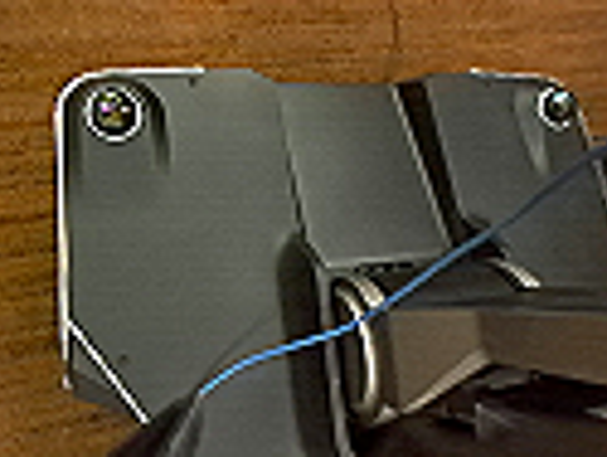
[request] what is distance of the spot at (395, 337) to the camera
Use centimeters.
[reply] roughly 33.3 centimeters
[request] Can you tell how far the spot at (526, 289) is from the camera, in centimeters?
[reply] roughly 39.0 centimeters
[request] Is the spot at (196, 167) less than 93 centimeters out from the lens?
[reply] yes
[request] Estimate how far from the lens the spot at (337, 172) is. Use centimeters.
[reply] roughly 51.5 centimeters
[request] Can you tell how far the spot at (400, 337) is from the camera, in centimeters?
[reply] roughly 32.9 centimeters
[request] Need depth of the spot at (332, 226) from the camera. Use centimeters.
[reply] roughly 48.8 centimeters
